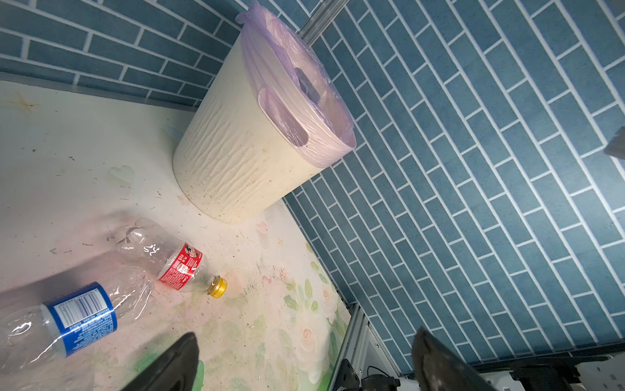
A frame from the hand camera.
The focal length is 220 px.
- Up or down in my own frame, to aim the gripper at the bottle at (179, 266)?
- Down
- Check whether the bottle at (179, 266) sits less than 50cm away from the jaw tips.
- Yes
